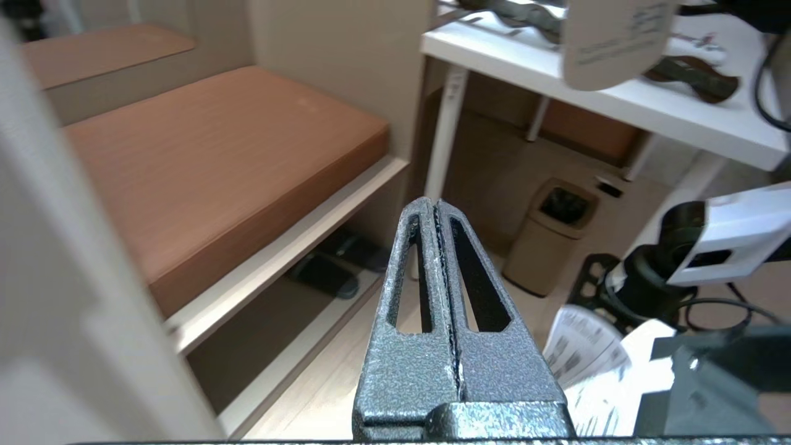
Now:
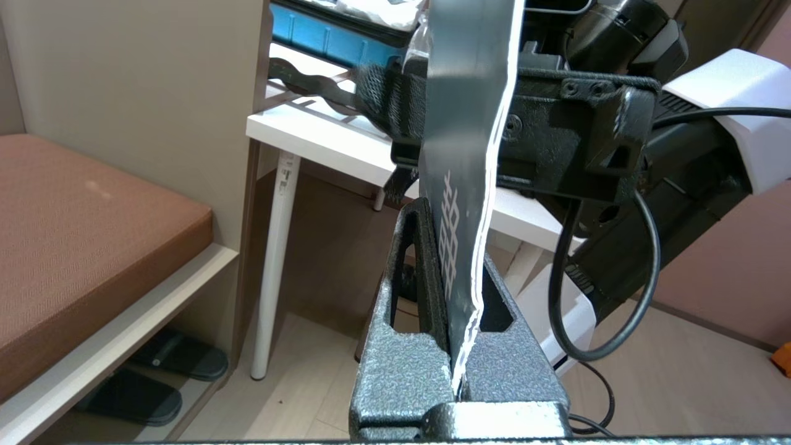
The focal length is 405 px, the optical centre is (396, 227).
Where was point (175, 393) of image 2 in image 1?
[353, 278]
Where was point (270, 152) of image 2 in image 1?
[440, 69]
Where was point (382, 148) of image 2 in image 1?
[548, 58]
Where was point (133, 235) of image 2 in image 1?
[332, 140]
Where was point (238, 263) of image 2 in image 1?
[406, 172]
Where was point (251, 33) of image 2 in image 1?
out of view
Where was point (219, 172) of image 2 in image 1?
[396, 88]
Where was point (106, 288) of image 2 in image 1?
[317, 178]
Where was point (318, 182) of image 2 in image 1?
[475, 114]
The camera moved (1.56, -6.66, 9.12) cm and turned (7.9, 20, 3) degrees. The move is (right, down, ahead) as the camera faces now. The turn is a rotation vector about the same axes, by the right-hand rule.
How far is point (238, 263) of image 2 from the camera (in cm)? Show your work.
Match in image 1: (406, 172)
Lens distortion: small
With the camera's turn undone = (406, 172) rotated by (-7.9, -20, -3) degrees = (259, 231)
Parallax in y = 231 − 263 = -32 px
Pixels from centre = 231 − 227 = 4 px
Depth = (focal length × move down − pixels from centre × move ahead) ÷ parallax = (405 × (-6.66) − 4 × 9.12) ÷ (-32) = (-2697.3 − 36.48) ÷ (-32) = -2733.78 ÷ (-32) = 85.4 cm
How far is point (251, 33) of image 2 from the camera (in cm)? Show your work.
Match in image 1: out of view, so can't triangulate
Estimated depth ≈ 61.4 cm
